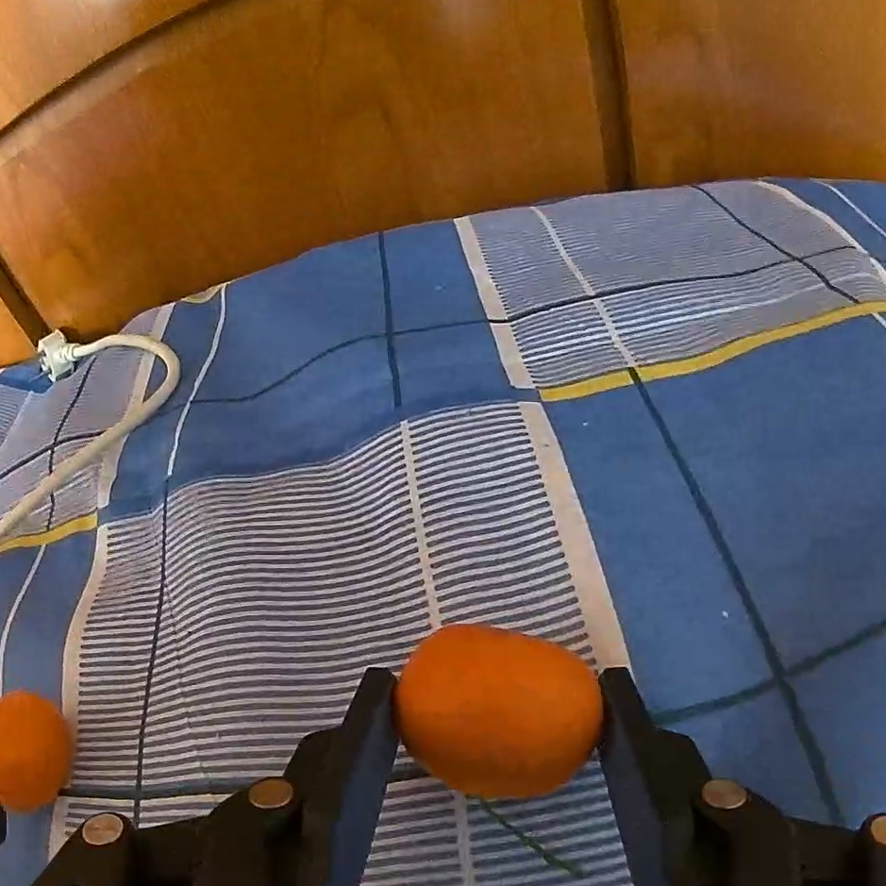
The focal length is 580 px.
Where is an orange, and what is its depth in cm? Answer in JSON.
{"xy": [499, 714], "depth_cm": 9.2}
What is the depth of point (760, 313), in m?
0.185
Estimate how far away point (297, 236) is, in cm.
28.6
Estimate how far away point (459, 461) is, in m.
0.169
